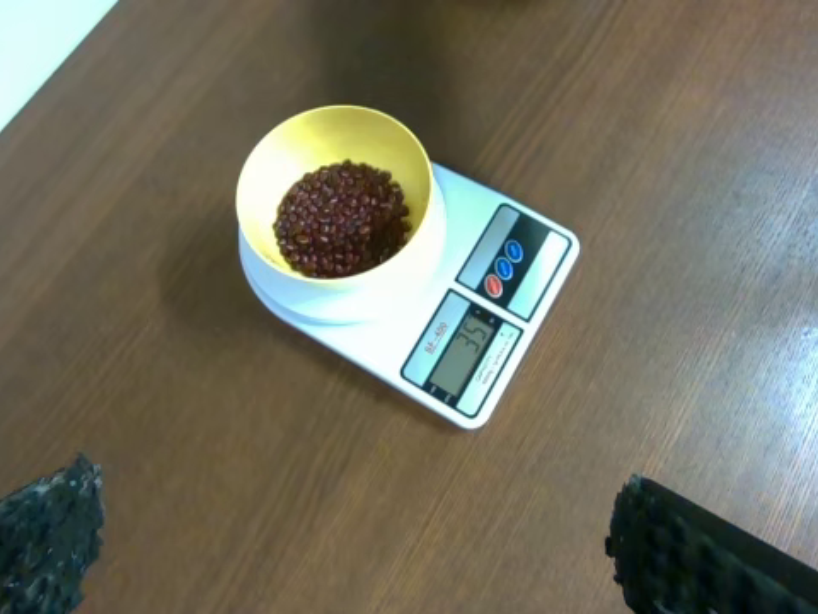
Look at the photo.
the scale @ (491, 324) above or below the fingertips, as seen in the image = above
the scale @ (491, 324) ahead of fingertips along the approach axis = 24.9 cm
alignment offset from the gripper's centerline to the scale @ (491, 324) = right 8.2 cm / down 9.7 cm
